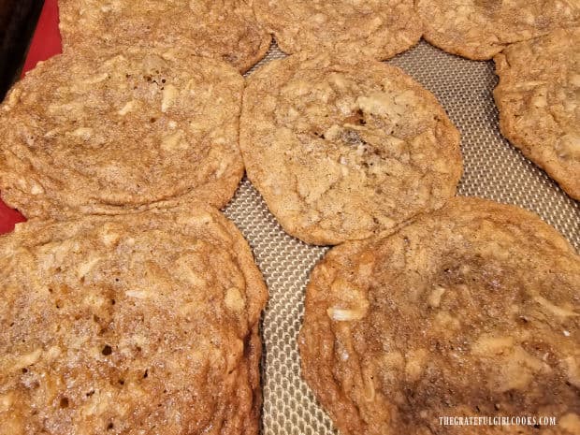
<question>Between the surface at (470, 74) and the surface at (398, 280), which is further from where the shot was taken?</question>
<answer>Measured from the camera, the farther of the surface at (398, 280) and the surface at (470, 74) is the surface at (470, 74).</answer>
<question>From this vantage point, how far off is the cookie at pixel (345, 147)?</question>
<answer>The distance between the lens and the cookie at pixel (345, 147) is 25.9 cm.</answer>
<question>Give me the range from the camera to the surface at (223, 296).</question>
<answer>The image puts the surface at (223, 296) at a depth of 22.6 cm.</answer>
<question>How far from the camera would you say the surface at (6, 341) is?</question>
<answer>Judging by eye, the surface at (6, 341) is 21.3 cm from the camera.</answer>
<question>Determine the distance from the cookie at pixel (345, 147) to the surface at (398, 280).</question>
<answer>The 3D distance between the cookie at pixel (345, 147) and the surface at (398, 280) comes to 6.0 cm.</answer>
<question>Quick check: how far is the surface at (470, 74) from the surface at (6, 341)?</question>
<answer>The estimated distance from the surface at (6, 341) to the surface at (470, 74) is 22.9 cm.</answer>
